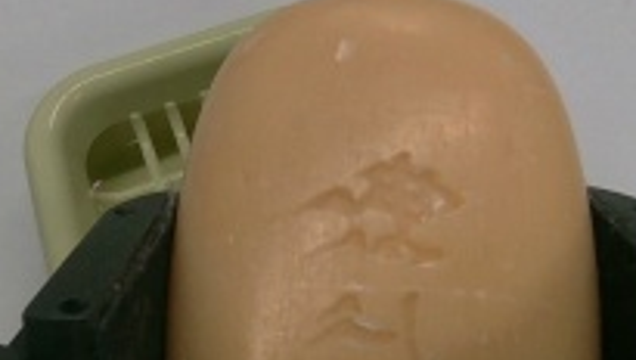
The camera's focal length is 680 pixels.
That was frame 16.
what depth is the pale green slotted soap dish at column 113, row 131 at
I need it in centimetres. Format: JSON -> {"answer_cm": 16.0}
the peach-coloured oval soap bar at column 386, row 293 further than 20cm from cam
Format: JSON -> {"answer": false}
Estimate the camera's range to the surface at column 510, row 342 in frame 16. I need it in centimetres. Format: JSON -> {"answer_cm": 7.3}
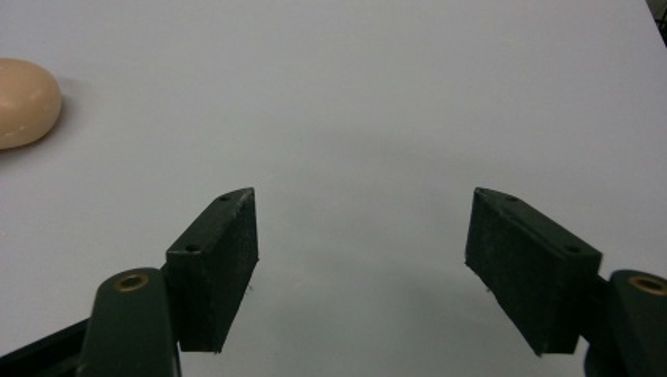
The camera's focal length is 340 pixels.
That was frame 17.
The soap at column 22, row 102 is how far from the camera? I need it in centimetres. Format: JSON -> {"answer_cm": 14.8}
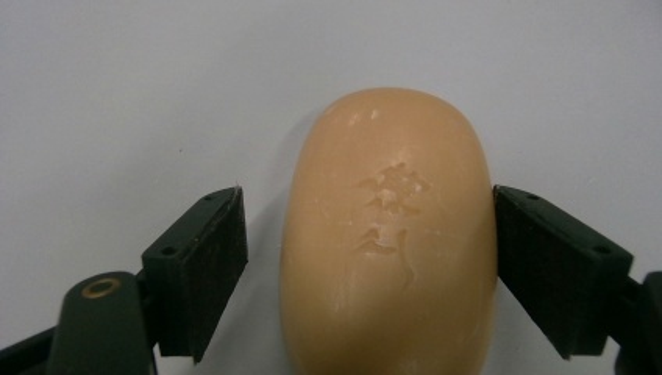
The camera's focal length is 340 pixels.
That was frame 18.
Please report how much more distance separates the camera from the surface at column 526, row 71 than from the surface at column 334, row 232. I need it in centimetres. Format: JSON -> {"answer_cm": 4.0}
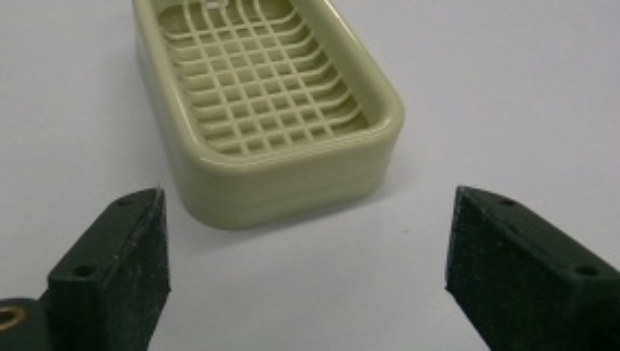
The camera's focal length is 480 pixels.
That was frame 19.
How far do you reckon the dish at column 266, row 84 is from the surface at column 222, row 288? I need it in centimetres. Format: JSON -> {"answer_cm": 8.8}
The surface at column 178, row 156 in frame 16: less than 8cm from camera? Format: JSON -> {"answer": false}
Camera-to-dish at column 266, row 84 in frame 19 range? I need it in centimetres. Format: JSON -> {"answer_cm": 20.1}
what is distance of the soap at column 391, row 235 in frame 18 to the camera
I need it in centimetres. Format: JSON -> {"answer_cm": 8.3}
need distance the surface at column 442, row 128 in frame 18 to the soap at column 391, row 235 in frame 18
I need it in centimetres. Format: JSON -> {"answer_cm": 3.4}
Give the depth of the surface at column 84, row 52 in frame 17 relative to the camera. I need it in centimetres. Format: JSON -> {"answer_cm": 20.1}
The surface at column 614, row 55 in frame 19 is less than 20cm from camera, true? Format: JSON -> {"answer": false}
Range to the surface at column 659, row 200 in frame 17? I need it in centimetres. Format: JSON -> {"answer_cm": 13.9}
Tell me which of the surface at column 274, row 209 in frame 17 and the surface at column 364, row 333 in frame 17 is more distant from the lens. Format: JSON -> {"answer": "surface at column 274, row 209 in frame 17"}
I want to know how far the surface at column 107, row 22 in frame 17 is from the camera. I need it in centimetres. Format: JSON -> {"answer_cm": 22.0}
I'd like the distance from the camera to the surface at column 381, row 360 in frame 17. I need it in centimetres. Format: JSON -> {"answer_cm": 10.5}
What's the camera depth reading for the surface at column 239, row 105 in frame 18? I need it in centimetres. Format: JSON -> {"answer_cm": 12.6}
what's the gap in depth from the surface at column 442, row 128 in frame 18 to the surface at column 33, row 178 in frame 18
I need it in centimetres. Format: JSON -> {"answer_cm": 2.6}
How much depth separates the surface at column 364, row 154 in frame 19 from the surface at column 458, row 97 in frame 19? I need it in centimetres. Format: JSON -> {"answer_cm": 6.6}
